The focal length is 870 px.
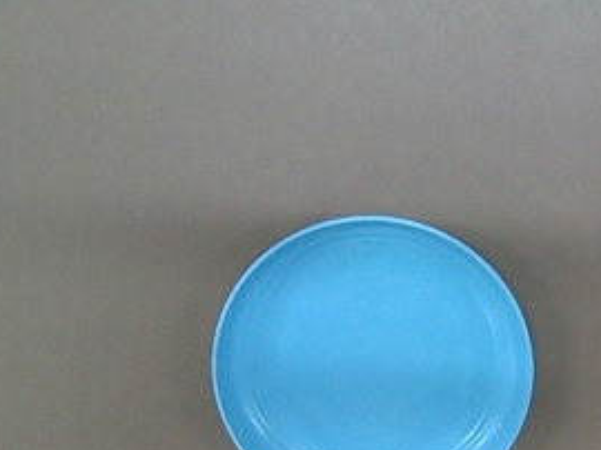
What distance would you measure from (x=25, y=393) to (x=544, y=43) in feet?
1.302

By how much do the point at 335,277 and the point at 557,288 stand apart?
141mm

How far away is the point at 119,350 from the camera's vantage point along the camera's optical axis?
0.577m

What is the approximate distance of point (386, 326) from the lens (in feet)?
1.787

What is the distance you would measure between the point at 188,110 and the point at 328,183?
0.094m

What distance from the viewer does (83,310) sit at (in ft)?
1.887

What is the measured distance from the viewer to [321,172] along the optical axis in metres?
0.537

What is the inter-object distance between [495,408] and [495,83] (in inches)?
8.03

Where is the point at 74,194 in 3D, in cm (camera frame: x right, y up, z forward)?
(-13.5, 1.7, 56.2)

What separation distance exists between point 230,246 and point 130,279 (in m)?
0.067

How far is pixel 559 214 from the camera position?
0.520 m

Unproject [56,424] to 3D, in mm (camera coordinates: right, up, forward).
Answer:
(-157, -132, 592)

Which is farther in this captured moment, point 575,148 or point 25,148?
point 25,148

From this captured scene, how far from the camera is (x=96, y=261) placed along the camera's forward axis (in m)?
0.568

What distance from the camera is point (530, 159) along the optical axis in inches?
20.35

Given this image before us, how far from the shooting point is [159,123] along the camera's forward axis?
54.7 centimetres

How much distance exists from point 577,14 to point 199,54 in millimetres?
225

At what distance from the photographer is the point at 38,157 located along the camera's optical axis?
1.842ft

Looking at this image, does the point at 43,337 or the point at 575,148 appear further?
the point at 43,337

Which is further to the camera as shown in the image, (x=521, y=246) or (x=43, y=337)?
(x=43, y=337)

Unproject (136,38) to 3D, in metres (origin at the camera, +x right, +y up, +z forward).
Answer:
(-0.093, 0.108, 0.540)
